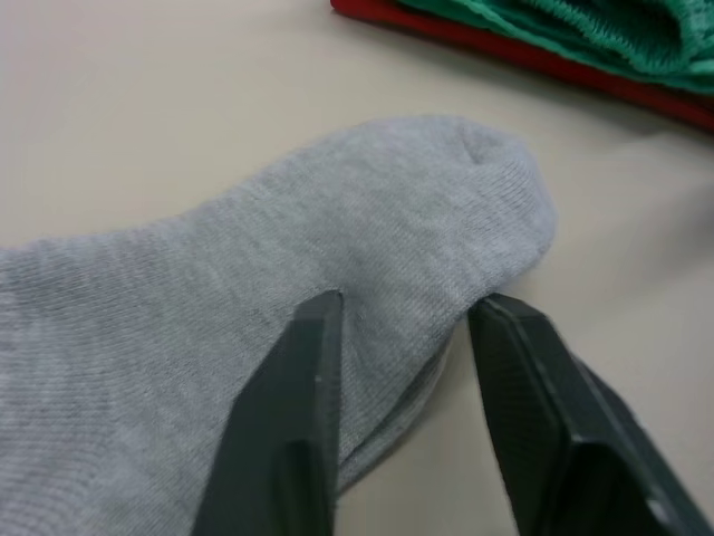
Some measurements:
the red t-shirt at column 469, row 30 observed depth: 20.7 centimetres
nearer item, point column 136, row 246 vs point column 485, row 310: point column 485, row 310
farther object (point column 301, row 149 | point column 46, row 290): point column 301, row 149
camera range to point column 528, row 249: 10.0 centimetres
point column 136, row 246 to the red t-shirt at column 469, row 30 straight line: 18.2 centimetres
